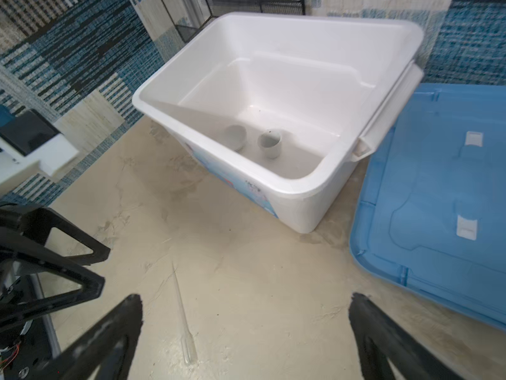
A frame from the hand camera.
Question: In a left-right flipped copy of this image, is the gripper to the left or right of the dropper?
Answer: left

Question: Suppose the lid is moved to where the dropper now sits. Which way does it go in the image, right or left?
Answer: left

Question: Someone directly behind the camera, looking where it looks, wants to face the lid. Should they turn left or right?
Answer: right

